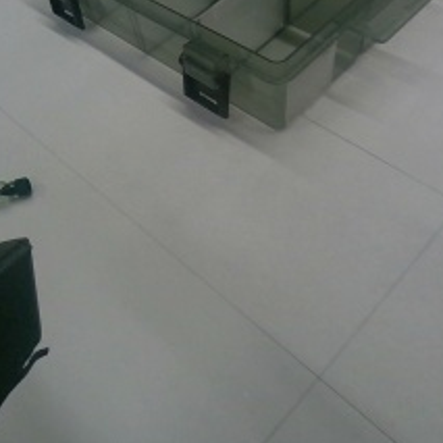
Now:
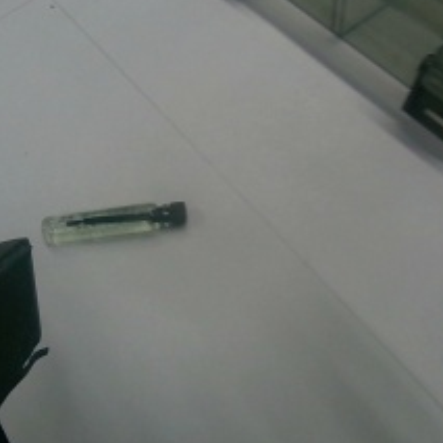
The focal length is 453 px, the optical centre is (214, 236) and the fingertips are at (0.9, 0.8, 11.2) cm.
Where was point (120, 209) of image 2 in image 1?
out of view
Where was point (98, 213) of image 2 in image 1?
out of view
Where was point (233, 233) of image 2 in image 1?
[67, 196]
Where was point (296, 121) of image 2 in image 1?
[115, 114]
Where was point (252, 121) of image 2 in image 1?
[83, 118]
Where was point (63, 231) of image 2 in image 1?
out of view
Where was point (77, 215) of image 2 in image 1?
out of view
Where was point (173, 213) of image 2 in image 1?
[18, 186]
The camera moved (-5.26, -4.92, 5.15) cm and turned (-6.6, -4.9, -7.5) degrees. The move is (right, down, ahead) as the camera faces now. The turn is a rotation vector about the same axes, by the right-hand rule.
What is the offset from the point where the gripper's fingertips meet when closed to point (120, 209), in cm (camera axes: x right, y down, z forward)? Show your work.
Match in image 1: out of view, so can't triangulate
Depth by eye ≈ 16.0 cm
Right of the camera = (x - centre x) · depth / focal length = (120 - 214) · 16.0 / 453 = -3.3 cm
Down from the camera = (y - centre y) · depth / focal length = (209 - 236) · 16.0 / 453 = -1.0 cm
From the fingertips = (right, down, depth) - fingertips = (-3.3, -1.0, 16.0) - (0.9, 0.8, 11.2) = (-4.2, -1.8, 4.8) cm
Would closing now pinch that exact spot? no
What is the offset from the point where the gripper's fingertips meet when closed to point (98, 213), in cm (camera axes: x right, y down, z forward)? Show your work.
Match in image 1: out of view, so can't triangulate
Depth by eye ≈ 16.1 cm
Right of the camera = (x - centre x) · depth / focal length = (98 - 214) · 16.1 / 453 = -4.1 cm
Down from the camera = (y - centre y) · depth / focal length = (213 - 236) · 16.1 / 453 = -0.8 cm
From the fingertips = (right, down, depth) - fingertips = (-4.1, -0.8, 16.1) - (0.9, 0.8, 11.2) = (-5.0, -1.6, 4.9) cm
Would closing now pinch that exact spot? no
